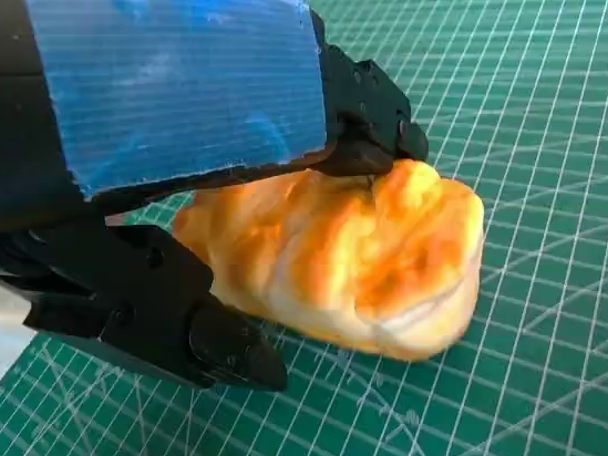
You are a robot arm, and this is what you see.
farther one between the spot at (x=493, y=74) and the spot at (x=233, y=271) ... The spot at (x=493, y=74)
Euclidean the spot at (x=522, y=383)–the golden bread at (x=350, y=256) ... 6.5 cm
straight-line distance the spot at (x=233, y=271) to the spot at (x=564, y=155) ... 13.5 cm
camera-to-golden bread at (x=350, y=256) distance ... 12.1 cm
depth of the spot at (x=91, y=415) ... 17.1 cm
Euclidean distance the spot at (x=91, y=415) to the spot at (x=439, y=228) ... 15.1 cm
